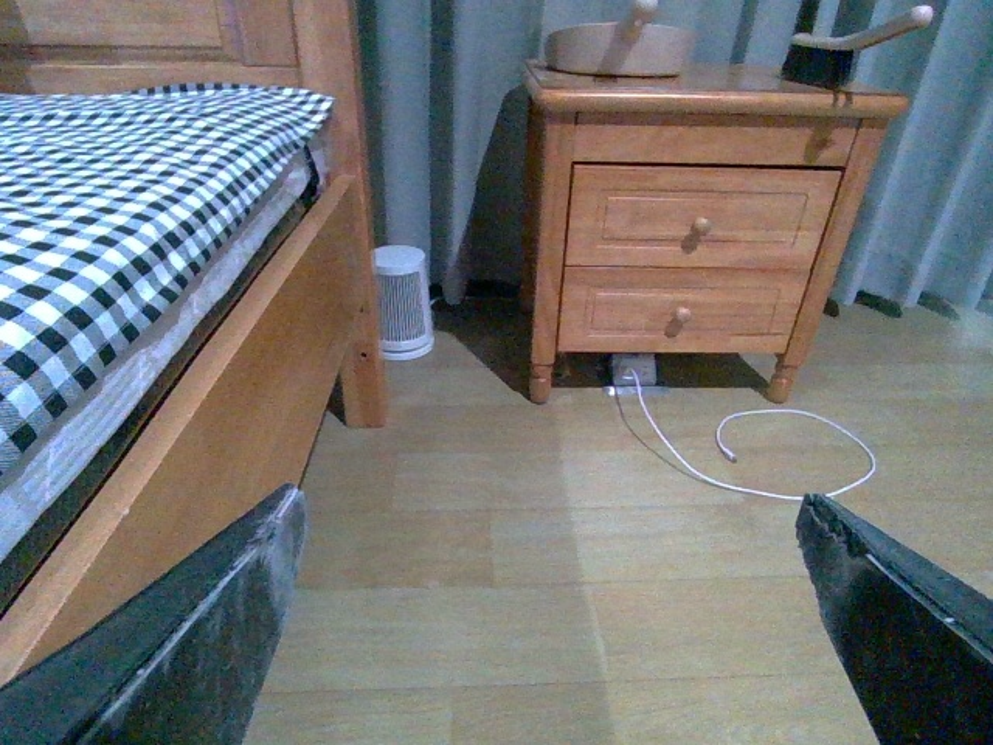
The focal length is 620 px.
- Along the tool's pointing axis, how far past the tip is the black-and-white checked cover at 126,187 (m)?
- 0.336 metres from the fingertips.
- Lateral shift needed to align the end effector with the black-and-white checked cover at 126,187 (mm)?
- Looks like 251 millimetres to the left.
